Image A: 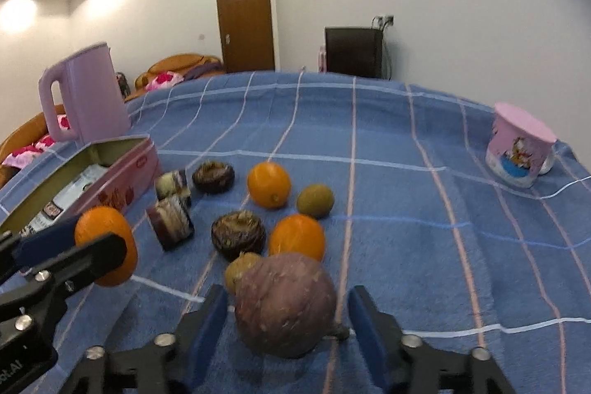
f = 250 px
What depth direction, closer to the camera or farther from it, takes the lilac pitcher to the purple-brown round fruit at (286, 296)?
Closer
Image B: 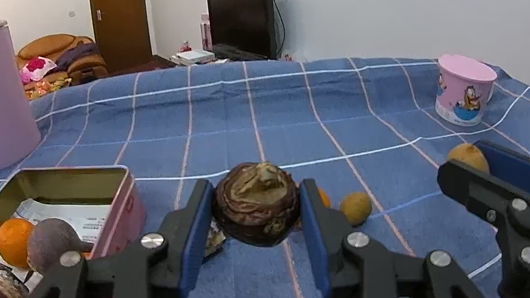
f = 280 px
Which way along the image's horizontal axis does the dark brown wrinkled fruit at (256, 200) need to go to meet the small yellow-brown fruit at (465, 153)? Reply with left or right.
Right
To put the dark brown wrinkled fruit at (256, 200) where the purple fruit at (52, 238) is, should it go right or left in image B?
Left
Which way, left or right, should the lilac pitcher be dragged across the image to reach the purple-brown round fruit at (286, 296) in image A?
Right
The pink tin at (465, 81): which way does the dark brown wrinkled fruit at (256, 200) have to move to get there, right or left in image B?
Right
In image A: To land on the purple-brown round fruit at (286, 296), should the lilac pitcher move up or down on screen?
Down
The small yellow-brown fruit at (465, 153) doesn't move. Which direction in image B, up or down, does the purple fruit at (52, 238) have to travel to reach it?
Up
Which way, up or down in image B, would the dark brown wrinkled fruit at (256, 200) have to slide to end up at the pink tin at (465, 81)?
Up
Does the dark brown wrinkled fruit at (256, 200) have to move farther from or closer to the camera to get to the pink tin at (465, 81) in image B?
Farther
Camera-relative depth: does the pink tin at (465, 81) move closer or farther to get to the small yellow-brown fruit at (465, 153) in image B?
Closer
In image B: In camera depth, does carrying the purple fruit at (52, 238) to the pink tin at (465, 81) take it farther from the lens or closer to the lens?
Farther
